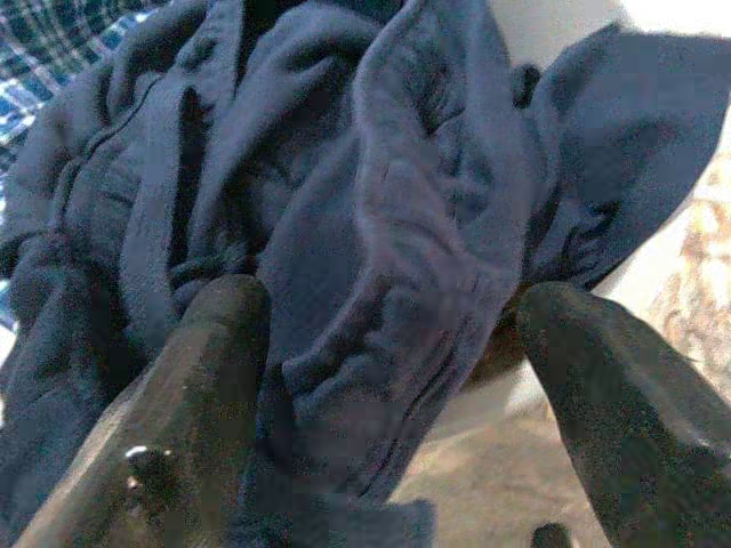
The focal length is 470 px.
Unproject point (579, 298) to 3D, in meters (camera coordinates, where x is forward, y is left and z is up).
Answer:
(0.086, -0.040, -0.004)

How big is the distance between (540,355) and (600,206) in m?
0.132

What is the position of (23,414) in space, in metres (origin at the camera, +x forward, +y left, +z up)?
(0.110, 0.082, -0.033)

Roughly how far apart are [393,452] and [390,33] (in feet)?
0.512

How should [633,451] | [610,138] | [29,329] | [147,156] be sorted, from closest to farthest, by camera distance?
[633,451] → [29,329] → [147,156] → [610,138]

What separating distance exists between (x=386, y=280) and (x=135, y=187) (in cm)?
10.7

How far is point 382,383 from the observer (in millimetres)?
96

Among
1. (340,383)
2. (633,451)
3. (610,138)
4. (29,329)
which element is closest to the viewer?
(633,451)

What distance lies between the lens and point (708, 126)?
0.592 feet

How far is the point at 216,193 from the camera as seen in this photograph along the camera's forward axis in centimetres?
15.0

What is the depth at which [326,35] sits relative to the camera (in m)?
0.181

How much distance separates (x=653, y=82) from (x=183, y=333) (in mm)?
219

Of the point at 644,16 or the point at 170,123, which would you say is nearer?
the point at 170,123

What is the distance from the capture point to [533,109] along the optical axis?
0.693ft

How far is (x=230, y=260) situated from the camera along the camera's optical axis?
0.150 meters

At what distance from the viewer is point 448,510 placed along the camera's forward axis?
70.6 centimetres

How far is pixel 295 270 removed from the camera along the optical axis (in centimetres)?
13.8

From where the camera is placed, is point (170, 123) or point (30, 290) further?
point (170, 123)

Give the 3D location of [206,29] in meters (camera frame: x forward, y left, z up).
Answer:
(0.200, 0.070, 0.108)

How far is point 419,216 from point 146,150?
4.12 inches

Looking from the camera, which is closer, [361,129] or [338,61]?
[361,129]

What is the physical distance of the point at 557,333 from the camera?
0.085 m

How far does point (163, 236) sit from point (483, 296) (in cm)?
10.0
